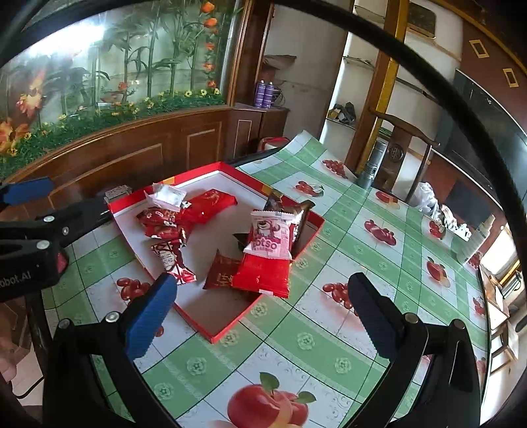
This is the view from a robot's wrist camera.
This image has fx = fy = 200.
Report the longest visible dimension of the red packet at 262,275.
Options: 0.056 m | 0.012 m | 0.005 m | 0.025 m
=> 0.056 m
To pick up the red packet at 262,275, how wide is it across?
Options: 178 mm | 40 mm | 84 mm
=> 40 mm
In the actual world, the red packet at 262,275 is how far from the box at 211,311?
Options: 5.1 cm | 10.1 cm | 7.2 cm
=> 7.2 cm
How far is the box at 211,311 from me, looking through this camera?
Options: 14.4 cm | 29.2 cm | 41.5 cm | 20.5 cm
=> 20.5 cm
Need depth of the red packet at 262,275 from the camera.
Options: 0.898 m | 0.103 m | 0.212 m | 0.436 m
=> 0.212 m
